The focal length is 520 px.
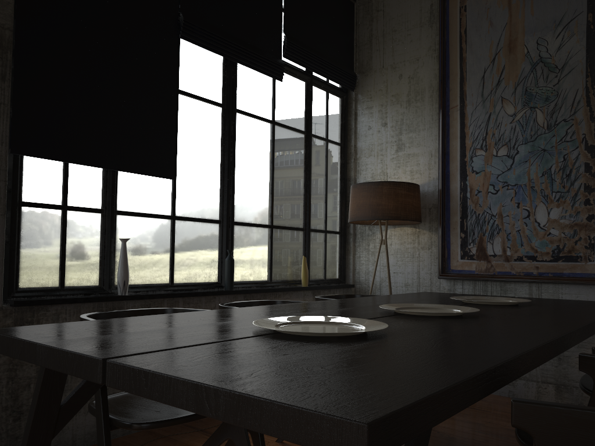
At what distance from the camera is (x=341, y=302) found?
3320mm

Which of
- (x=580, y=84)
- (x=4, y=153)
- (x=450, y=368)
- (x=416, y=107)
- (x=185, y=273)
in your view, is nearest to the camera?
(x=450, y=368)

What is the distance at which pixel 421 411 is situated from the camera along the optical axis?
1.01 metres

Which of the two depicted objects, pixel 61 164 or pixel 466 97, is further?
pixel 466 97

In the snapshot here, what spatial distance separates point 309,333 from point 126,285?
2264mm

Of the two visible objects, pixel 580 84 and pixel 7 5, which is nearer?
pixel 7 5

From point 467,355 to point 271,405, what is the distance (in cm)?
75

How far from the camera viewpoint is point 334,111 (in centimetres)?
595

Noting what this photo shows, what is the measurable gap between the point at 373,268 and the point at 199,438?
9.66ft

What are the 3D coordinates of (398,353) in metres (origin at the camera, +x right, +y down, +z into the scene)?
(0.30, 0.34, 1.52)

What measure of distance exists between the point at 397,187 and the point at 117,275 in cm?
275

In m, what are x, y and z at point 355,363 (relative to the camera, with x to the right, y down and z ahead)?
(0.15, 0.33, 1.36)

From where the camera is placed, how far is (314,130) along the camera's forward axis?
5648mm

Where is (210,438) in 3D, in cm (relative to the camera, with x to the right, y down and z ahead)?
(-47, 108, 279)

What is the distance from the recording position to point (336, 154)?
19.6ft

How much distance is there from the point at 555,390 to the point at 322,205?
2912 millimetres

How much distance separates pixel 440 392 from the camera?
3.56 ft

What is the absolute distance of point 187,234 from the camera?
4259 mm

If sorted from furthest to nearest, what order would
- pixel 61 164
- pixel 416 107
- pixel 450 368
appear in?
pixel 416 107 > pixel 61 164 > pixel 450 368

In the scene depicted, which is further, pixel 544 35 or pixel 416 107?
pixel 416 107

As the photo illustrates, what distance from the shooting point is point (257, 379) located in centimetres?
116

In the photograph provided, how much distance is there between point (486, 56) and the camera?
512 cm

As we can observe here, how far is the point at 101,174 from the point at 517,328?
114 inches
